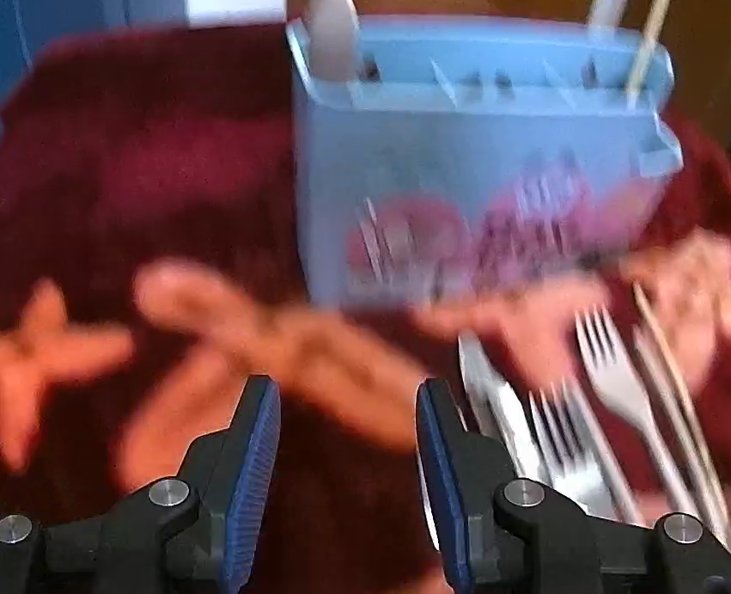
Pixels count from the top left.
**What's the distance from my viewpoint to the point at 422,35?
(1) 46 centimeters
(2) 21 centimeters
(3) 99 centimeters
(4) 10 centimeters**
(2)

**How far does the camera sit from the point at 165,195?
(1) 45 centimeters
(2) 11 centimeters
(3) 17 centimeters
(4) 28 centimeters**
(4)

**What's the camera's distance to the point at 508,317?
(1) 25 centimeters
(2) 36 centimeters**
(1)

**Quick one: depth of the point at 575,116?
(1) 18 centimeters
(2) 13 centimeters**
(1)

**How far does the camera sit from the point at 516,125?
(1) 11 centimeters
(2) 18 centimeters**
(2)

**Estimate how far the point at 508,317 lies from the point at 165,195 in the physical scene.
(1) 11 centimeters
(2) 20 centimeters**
(2)

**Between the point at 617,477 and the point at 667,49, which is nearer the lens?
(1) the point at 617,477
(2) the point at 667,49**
(1)

